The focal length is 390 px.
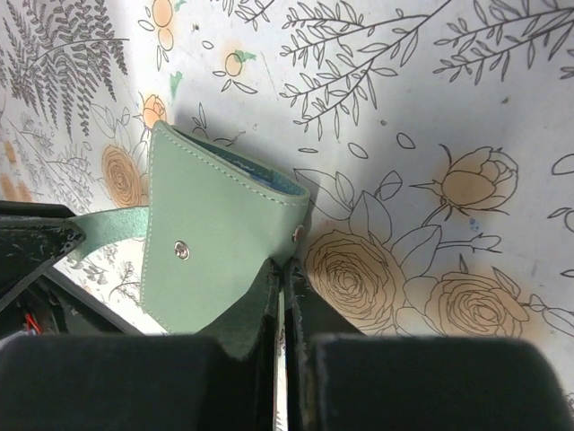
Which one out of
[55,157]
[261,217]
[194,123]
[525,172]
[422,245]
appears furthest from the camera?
[55,157]

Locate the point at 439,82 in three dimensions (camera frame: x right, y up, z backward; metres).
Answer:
(0.039, 0.034, -0.099)

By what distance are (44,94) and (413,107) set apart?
0.238 metres

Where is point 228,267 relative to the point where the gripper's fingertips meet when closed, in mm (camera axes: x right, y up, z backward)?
(-22, -1, -6)

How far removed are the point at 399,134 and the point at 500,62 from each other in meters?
0.030

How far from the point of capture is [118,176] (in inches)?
8.57

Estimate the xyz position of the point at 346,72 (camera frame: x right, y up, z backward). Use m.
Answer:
(0.017, 0.042, -0.114)

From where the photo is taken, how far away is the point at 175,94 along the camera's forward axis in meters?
0.165

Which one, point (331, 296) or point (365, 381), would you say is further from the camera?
point (331, 296)

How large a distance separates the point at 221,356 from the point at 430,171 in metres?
0.089

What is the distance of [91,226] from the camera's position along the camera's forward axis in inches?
6.98

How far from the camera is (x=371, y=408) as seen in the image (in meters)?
0.030

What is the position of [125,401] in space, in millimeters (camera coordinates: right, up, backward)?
(-13, -15, -30)

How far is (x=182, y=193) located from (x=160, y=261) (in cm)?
4.2

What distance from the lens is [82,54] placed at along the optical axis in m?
0.202

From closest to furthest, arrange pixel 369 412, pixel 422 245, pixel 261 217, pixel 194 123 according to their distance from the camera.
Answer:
pixel 369 412 → pixel 422 245 → pixel 261 217 → pixel 194 123

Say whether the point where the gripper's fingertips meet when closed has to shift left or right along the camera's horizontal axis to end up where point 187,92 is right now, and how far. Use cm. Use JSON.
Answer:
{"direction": "left", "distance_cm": 3.9}

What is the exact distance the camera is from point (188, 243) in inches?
6.57

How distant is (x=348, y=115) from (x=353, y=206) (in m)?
0.029

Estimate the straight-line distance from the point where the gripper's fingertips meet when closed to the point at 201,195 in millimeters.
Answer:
43

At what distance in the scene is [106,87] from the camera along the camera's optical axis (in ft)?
0.647

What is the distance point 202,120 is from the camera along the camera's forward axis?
16.0 cm

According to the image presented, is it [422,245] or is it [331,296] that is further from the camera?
[331,296]

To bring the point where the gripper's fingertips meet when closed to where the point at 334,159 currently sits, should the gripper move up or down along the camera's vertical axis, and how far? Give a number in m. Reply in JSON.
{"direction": "up", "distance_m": 0.038}

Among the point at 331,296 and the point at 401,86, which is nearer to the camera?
the point at 401,86

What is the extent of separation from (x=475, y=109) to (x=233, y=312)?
0.254 ft

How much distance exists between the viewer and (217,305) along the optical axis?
16.6 centimetres
